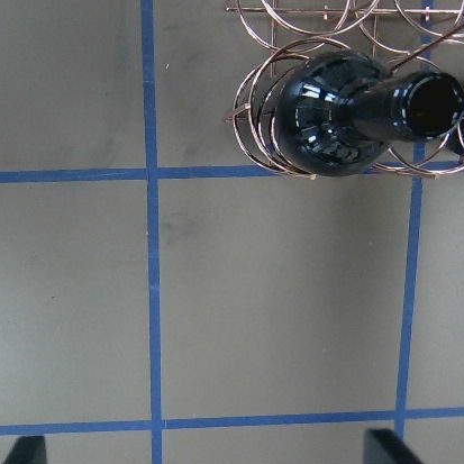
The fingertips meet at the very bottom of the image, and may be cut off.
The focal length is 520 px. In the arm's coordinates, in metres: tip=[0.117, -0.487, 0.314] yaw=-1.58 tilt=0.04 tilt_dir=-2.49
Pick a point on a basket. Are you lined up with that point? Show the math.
Basket: pixel (306, 16)
Spot straight below the gripper: (167, 272)
Gap right in the picture ≈ 0.119 m
Gap up in the picture ≈ 0.217 m
Picture right, in the arm's axes = (cos(yaw), sin(yaw)) = (cos(-1.58), sin(-1.58)) = (-0.009, -1.000)
Picture up, in the arm's axes = (-sin(yaw), cos(yaw)) = (1.000, -0.009)
Move = gap right × picture right + gap up × picture up = 0.119 × (-0.009, -1.000) + 0.217 × (1.000, -0.009) = (0.216, -0.121) m
New position = tip + move = (0.117, -0.487) + (0.216, -0.121) = (0.333, -0.608) m
Length of the move = √(0.216² + (-0.121)²) = 0.248 m
Lined up (within 0.02 m)? 0.248 ≥ 0.02, so no
